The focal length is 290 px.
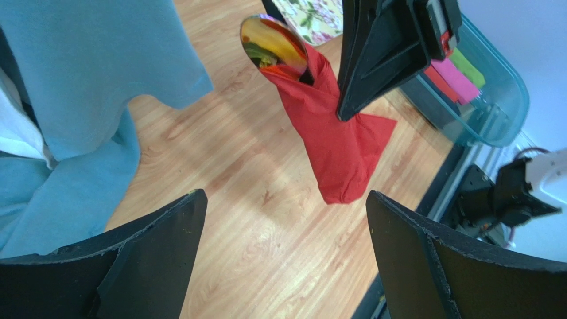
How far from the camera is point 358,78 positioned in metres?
0.22

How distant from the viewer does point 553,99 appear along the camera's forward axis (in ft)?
2.03

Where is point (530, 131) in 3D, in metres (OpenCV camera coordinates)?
(0.584, -0.074, 0.683)

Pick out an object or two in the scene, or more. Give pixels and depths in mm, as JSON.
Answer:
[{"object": "shiny spoon", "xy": [274, 45], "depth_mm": 214}]

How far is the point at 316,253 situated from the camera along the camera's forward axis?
0.41 m

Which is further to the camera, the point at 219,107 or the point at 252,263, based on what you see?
the point at 219,107

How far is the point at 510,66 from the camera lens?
2.050ft

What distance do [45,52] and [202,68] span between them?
0.12 metres

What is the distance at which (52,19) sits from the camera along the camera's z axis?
15.9cm

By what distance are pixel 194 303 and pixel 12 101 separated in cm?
26.7

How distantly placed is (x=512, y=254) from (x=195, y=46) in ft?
1.57

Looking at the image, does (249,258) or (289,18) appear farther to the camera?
(289,18)

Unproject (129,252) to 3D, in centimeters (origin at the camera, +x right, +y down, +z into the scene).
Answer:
(-4.3, 2.5, 7.8)

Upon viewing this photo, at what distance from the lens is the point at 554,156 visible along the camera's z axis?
383 millimetres

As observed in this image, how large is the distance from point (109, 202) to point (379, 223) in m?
0.32

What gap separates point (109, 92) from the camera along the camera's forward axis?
0.25 meters

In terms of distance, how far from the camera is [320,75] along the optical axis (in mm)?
224

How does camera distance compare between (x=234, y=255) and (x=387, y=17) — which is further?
(x=234, y=255)
